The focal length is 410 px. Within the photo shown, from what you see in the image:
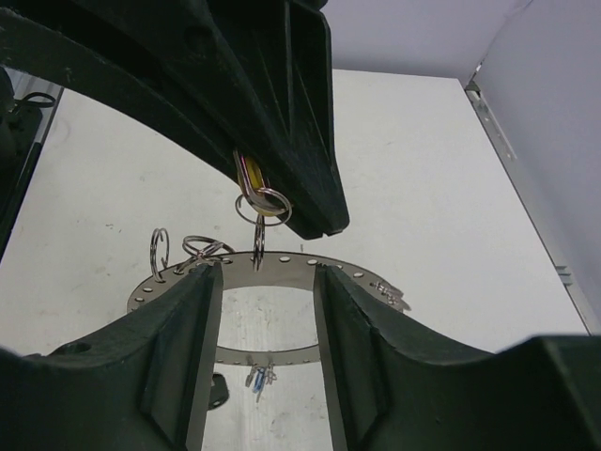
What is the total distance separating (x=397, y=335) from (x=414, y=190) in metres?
0.558

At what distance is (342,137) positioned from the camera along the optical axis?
0.656 meters

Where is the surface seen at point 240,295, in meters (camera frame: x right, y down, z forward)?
(-0.069, 0.080, 0.466)

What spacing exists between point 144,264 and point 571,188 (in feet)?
1.995

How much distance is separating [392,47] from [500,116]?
0.236 m

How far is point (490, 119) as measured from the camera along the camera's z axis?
774 mm

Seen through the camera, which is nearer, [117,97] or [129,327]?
[129,327]

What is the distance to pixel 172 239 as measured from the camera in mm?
491

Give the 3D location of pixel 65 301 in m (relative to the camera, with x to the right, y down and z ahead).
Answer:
(-0.253, 0.081, 0.421)

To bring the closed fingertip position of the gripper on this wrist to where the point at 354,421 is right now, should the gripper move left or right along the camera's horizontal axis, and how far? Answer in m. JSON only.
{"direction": "right", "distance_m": 0.025}

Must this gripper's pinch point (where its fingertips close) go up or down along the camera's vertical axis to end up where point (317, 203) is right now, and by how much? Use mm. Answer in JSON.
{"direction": "up", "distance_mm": 25}

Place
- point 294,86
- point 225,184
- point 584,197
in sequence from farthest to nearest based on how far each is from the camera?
point 584,197
point 225,184
point 294,86

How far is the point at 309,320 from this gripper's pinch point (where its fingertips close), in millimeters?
328

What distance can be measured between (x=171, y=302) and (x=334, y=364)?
0.051 m

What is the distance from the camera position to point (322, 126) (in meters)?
0.149

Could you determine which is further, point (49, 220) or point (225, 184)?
point (225, 184)

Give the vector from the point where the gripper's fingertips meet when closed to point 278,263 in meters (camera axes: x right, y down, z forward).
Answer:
(0.004, -0.003, 0.012)

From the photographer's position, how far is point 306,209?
0.139 metres

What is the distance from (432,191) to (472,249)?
0.106 m

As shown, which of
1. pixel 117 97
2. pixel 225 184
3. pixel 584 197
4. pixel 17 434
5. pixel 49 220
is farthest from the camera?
pixel 584 197

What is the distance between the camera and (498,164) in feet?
2.257

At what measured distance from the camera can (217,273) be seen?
14.3 centimetres

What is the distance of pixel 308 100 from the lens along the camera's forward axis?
0.150 metres

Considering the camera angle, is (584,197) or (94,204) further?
(584,197)

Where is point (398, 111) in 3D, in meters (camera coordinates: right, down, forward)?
(0.170, -0.199, 0.722)

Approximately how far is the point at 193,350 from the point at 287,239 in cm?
40.9

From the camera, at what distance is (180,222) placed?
1.660ft
